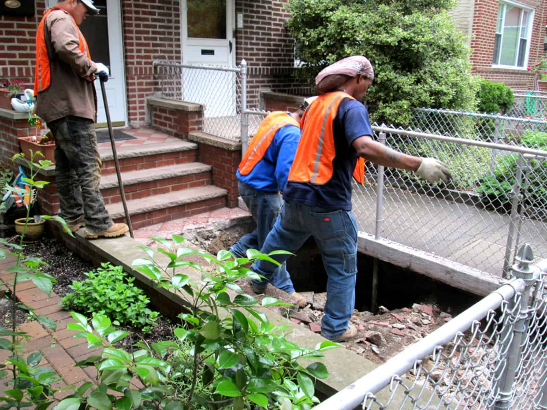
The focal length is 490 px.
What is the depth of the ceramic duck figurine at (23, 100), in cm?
494.5
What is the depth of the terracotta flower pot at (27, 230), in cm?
478.9
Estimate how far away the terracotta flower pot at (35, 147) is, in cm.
475.0
